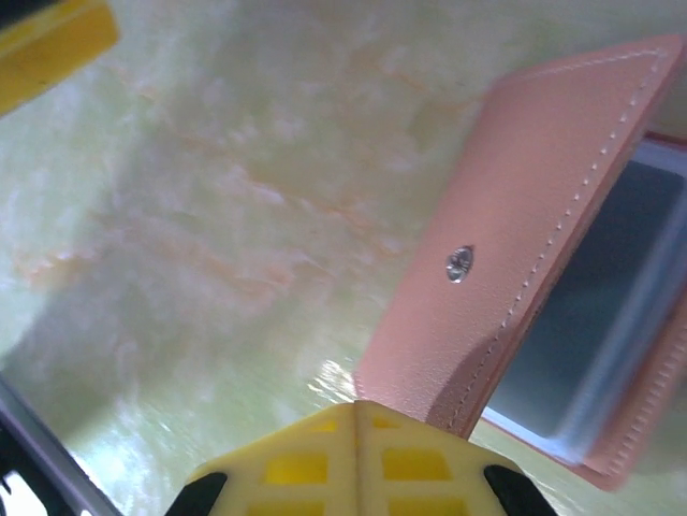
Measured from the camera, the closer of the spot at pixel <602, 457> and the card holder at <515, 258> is the card holder at <515, 258>.
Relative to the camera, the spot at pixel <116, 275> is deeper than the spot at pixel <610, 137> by 14.1 cm.
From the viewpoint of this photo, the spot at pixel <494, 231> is 11.6 cm away.
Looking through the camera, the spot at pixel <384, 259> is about 16.3 cm away.
